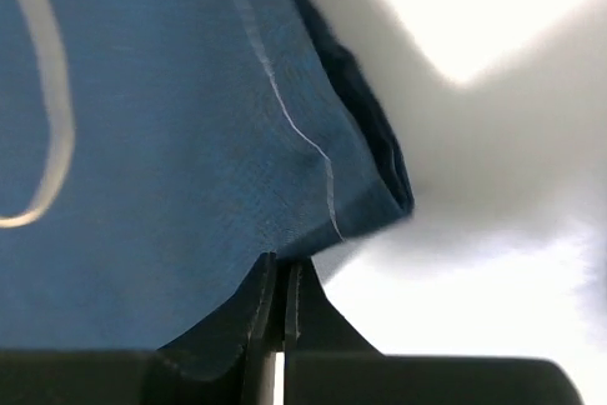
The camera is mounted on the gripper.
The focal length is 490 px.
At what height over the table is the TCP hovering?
about 2.8 cm
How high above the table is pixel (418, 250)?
about 0.0 cm
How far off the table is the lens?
about 14.0 cm
